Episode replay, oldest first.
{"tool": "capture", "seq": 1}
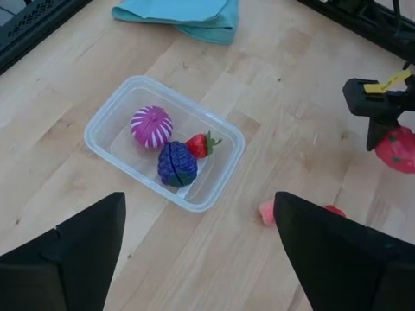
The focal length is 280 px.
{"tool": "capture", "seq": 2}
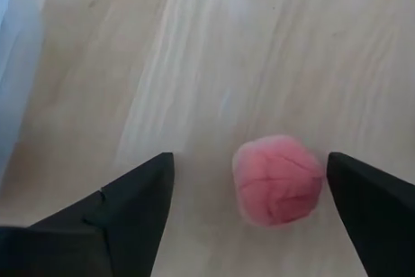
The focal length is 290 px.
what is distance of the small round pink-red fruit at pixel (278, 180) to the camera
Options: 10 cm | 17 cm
10 cm

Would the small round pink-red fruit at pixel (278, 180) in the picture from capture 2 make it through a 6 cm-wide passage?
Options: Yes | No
Yes

